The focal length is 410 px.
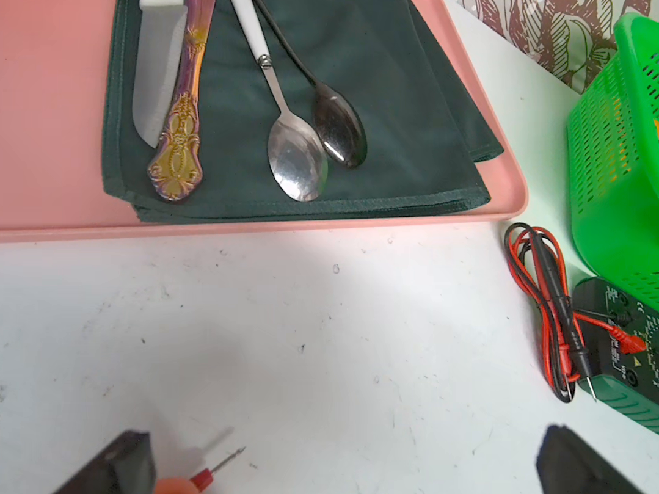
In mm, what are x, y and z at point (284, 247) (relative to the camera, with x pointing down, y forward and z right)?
(-1, 231, -25)

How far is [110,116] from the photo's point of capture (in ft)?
0.689

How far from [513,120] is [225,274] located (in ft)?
1.014

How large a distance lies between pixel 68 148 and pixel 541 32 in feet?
1.659

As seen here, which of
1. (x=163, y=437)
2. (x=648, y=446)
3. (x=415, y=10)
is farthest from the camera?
(x=415, y=10)

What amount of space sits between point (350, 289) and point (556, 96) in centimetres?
35.5

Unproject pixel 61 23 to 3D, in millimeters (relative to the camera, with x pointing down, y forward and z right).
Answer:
(-119, 230, -150)

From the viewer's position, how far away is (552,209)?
0.343 m

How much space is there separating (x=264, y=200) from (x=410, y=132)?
12.8 cm

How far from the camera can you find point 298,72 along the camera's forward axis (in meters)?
0.277

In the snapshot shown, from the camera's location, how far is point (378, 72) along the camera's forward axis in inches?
12.07

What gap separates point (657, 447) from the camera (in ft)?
0.918

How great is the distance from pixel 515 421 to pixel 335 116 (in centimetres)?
20.6

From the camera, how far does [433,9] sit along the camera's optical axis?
0.392m

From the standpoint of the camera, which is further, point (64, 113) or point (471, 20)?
point (471, 20)

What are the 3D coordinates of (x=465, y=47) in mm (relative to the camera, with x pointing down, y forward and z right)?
(-192, 400, 140)

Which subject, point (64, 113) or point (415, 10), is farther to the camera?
point (415, 10)

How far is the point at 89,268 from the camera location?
19.0cm

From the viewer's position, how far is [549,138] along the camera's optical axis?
0.389 meters

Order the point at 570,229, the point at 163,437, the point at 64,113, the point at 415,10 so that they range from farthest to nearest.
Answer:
the point at 415,10 → the point at 570,229 → the point at 64,113 → the point at 163,437

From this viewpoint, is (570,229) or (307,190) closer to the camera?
(307,190)

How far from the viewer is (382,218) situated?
26.0 cm
